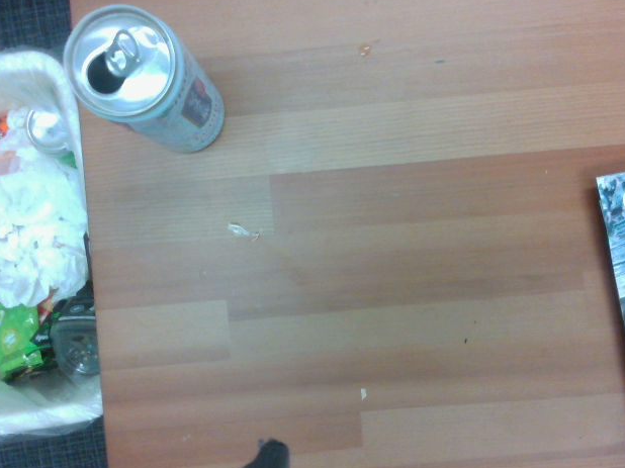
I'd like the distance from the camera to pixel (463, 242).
433 millimetres
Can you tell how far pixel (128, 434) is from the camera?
433 millimetres
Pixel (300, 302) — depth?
433 millimetres
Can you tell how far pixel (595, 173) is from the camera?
433 millimetres
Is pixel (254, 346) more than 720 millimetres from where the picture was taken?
no
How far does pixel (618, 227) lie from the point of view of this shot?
424 millimetres
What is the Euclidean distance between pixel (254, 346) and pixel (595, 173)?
268 millimetres
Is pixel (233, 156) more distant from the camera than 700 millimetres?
no
